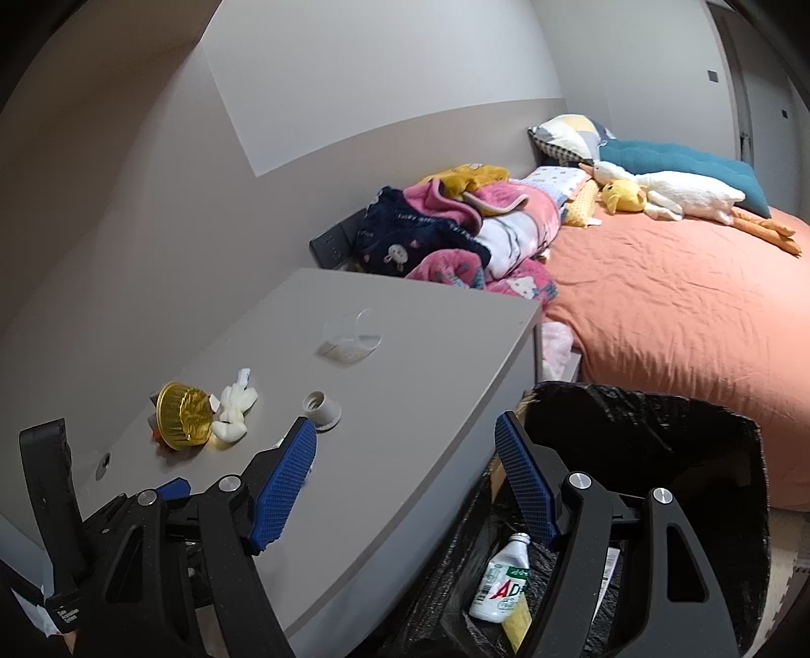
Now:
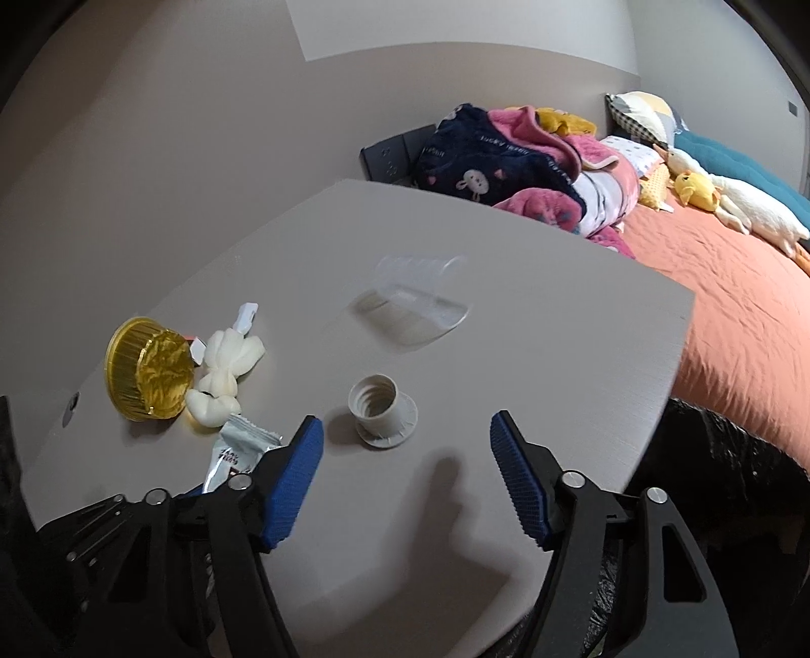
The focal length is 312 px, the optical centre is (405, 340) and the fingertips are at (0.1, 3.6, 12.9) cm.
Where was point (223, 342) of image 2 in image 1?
[231, 392]
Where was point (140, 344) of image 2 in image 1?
[180, 395]
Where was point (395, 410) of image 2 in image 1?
[325, 405]
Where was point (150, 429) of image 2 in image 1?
[183, 457]
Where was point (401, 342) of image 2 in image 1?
[346, 362]
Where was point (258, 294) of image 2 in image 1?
[251, 359]
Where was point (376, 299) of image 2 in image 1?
[329, 345]
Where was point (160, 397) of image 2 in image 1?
[193, 430]
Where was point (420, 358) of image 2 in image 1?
[350, 375]
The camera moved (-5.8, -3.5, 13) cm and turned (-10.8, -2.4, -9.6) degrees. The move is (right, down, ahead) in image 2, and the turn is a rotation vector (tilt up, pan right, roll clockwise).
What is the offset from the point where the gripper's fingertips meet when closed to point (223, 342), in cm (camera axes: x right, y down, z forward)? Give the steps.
Match in image 1: (231, 392)
Lens distortion: too large to triangulate
Estimated depth ≈ 19.0 cm
Right of the camera ≈ -12.7 cm
Down from the camera ≈ 0.1 cm
From the fingertips = (right, down, depth) - fingertips = (-12.7, 0.1, 19.0) - (0.1, 3.6, 12.9) = (-12.8, -3.5, 6.1) cm
Would the fingertips close on that exact spot? no
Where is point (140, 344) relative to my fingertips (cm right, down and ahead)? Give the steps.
Match in image 1: (180, 395)
Lens distortion: large, but it mostly cancels out here
Corrected for the turn = (180, 395) rotated by (10.8, 2.4, 9.6) degrees = (199, 299)
Parallax in x = 199 - 140 = 59 px
Pixels from centre = 199 - 405 = -206 px
Depth = (focal length × move right - pixels from centre × move ahead) / parallax = (312 × (-5.8) - (-206) × 13) / 59 = (-1809.6 - (-2678)) / 59 = 868.4 / 59 = 14.7 cm
Right of the camera ≈ -17.1 cm
Down from the camera ≈ 0.2 cm
From the fingertips = (right, down, depth) - fingertips = (-17.1, 0.2, 14.7) - (0.1, 3.6, 12.9) = (-17.2, -3.4, 1.8) cm
Would the fingertips close on that exact spot? no
